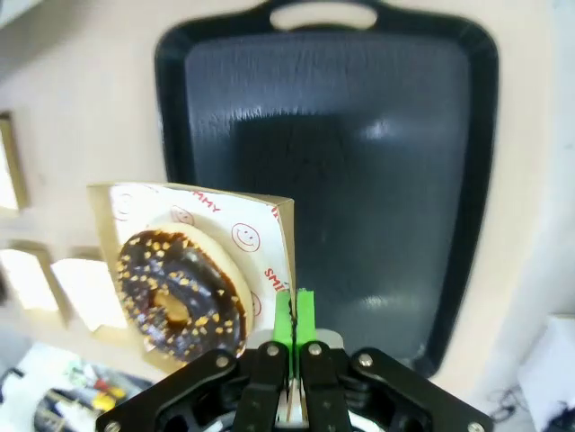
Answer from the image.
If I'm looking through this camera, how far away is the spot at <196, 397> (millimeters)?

92

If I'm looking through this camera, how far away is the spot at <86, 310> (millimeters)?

403

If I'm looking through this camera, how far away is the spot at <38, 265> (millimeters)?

390

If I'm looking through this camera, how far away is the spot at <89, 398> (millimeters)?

743

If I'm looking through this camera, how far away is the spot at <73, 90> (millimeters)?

287

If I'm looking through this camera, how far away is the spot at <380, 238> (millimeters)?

303

